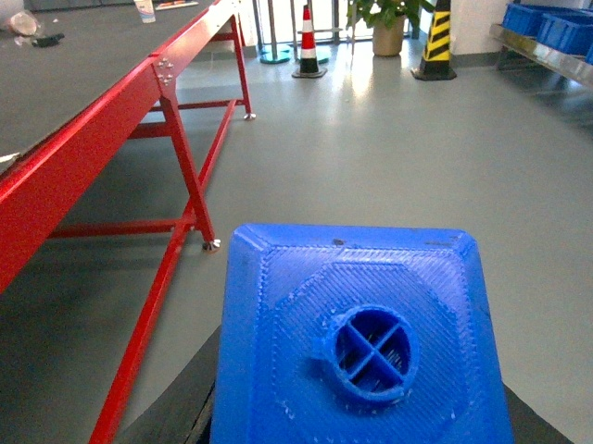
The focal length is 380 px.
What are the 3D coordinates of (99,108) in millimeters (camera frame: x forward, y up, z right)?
(805, 268, -444)

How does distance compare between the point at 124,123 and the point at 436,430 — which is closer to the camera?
the point at 436,430

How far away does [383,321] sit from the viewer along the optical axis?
0.211 ft

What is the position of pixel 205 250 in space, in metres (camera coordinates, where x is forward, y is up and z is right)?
(1.659, -0.082, -0.440)

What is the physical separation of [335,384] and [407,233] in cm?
3.0

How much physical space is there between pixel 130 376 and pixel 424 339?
1.171m

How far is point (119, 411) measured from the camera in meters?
0.976

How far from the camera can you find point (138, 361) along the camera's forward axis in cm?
110.1

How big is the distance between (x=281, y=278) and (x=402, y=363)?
25mm

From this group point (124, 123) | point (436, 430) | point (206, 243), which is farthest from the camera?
point (206, 243)

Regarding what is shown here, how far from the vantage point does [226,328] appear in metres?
0.068

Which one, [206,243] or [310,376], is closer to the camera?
[310,376]

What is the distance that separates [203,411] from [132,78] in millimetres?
1073

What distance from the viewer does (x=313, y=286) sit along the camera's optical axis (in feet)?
0.215

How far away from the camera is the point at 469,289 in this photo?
65 millimetres

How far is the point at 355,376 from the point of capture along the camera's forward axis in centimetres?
6.5

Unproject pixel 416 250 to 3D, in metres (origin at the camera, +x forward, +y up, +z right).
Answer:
(0.067, -0.003, 0.020)

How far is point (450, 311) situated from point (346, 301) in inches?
0.72

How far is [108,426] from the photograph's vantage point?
0.926 metres

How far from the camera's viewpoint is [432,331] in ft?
0.210

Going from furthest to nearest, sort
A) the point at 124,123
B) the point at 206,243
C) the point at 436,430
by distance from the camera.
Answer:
the point at 206,243 → the point at 124,123 → the point at 436,430

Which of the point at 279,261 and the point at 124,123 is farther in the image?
the point at 124,123
